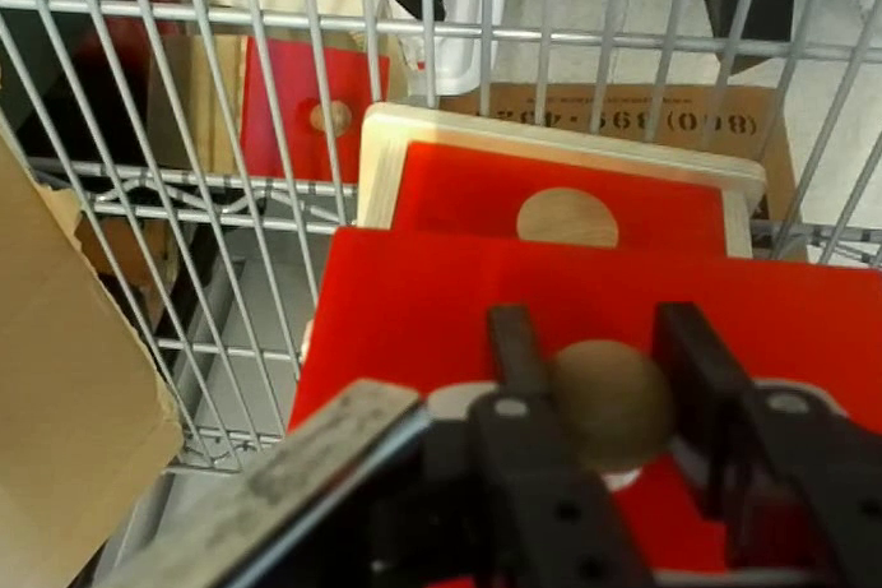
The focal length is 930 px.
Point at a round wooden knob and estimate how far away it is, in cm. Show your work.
Pixel: (566, 217)
Edges: (520, 211), (615, 220)
Span in pixels = √((615 - 520)² + (220 - 211)²) = 95 px
True span ≈ 3.1 cm
Distance = focal length × true span / span in pixels = 930 × 3.1 / 95 = 30.3 cm
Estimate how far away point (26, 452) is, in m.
0.456
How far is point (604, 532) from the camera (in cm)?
9.4
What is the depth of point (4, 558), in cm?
46.9
